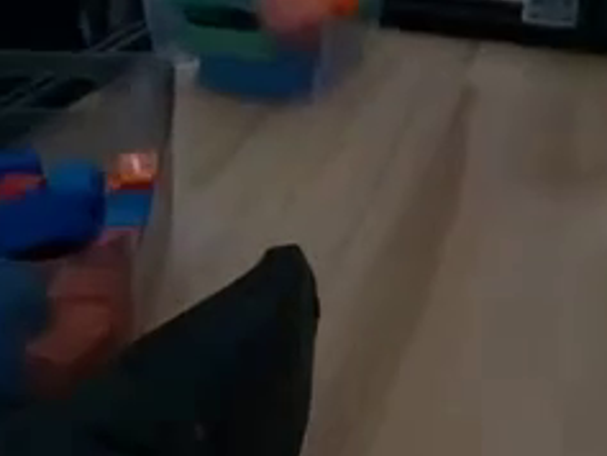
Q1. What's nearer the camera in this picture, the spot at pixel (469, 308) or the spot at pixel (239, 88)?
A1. The spot at pixel (469, 308)

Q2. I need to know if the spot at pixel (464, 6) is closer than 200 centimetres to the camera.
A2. Yes

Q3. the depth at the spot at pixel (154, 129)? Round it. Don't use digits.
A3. Forty-seven centimetres

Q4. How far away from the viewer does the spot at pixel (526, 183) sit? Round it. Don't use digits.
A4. Forty-nine centimetres

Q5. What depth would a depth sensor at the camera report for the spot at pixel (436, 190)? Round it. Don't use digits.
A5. Forty-eight centimetres

